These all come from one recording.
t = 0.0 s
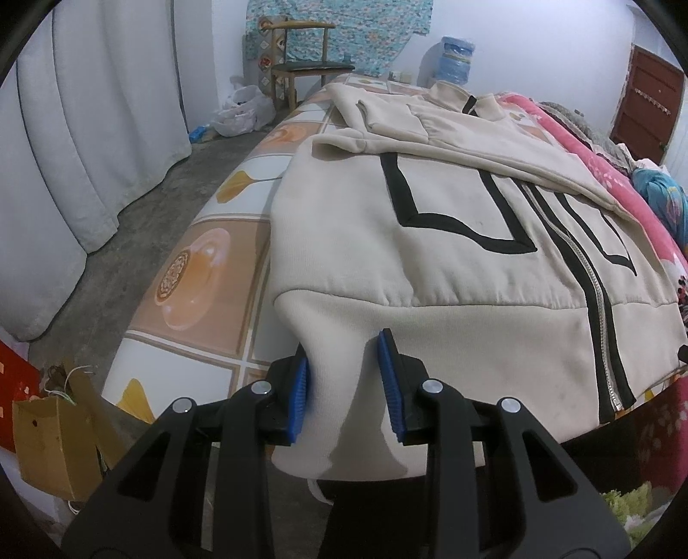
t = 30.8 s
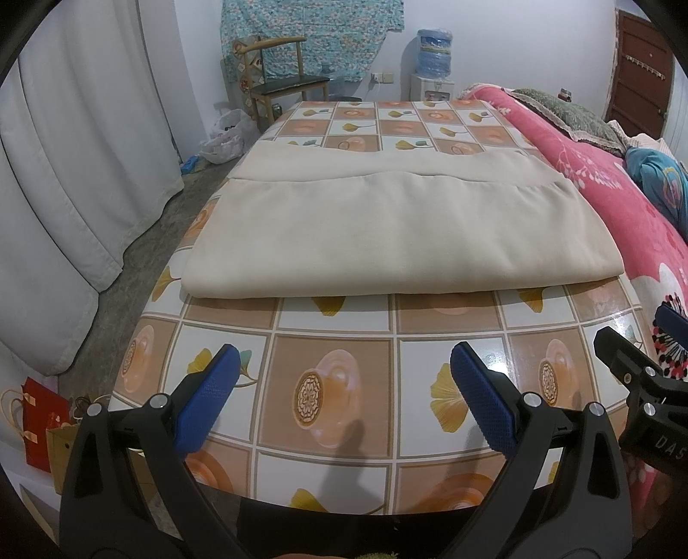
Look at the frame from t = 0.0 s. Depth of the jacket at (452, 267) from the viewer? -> 0.139 meters
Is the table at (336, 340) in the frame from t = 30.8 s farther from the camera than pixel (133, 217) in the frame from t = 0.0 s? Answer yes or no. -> no
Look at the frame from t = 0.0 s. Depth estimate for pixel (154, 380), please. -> 0.103 meters
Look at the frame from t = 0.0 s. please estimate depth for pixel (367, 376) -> 0.108 meters
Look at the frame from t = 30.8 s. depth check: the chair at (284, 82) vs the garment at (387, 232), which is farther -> the chair
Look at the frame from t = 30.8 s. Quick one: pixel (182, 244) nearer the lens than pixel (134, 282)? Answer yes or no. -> yes
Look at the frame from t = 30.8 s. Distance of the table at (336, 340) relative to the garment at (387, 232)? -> 0.098 meters
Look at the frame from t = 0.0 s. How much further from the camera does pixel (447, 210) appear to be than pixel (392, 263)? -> 0.040 meters
